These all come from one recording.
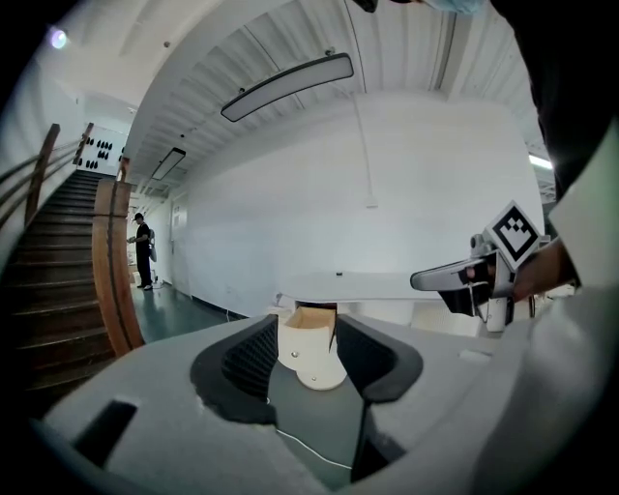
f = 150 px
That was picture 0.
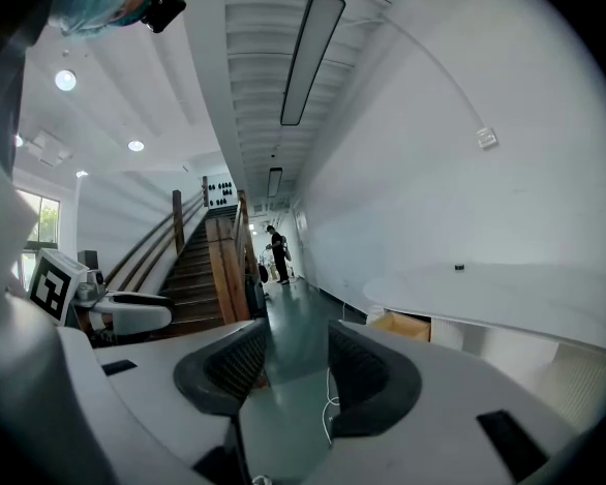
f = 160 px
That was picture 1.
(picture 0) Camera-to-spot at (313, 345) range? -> Depth: 20.4 inches.
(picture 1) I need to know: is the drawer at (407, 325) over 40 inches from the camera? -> No
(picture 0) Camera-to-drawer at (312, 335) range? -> Around 20.7 inches.
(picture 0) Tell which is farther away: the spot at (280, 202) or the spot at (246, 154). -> The spot at (246, 154) lies farther out.
